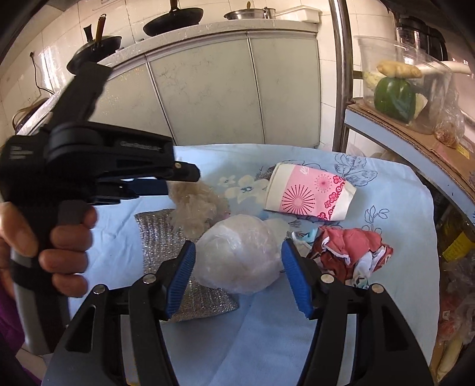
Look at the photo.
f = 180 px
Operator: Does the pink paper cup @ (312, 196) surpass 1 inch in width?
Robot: yes
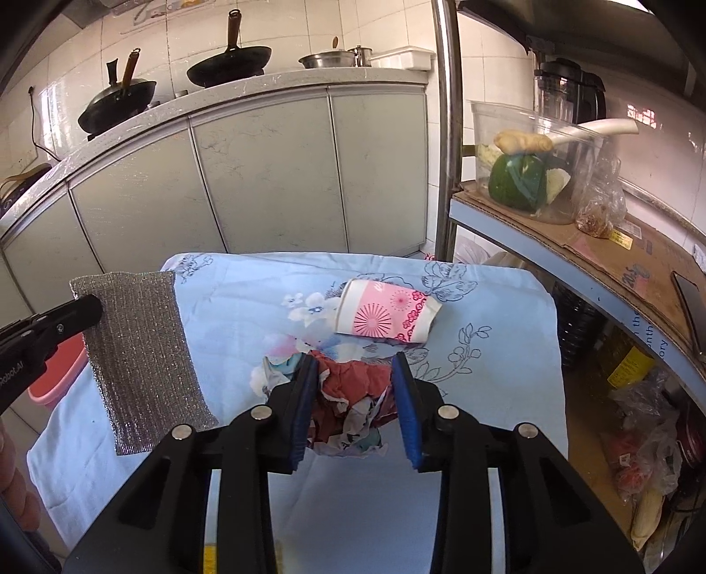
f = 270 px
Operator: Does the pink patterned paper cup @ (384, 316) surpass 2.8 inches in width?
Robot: no
